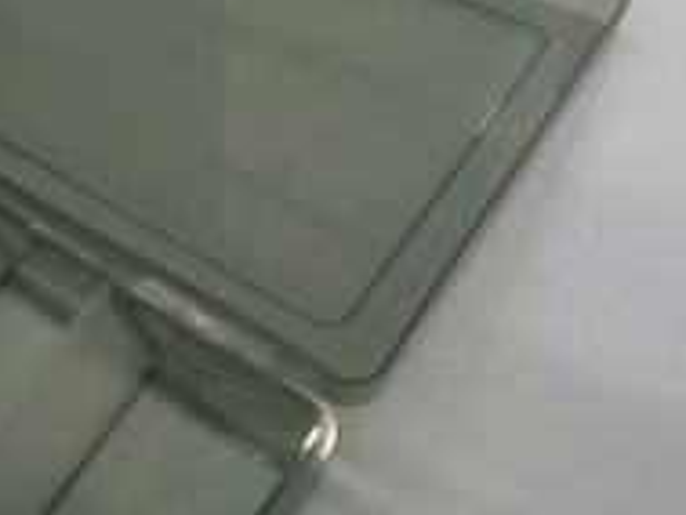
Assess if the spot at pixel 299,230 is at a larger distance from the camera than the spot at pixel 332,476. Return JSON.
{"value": true}
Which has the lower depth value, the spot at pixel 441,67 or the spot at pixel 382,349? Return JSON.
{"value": "spot at pixel 382,349"}
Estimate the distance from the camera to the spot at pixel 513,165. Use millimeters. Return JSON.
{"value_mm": 205}
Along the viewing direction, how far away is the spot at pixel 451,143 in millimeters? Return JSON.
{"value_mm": 208}
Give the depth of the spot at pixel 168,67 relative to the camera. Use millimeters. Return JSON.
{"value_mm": 224}
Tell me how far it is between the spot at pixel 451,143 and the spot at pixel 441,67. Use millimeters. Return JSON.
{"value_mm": 25}
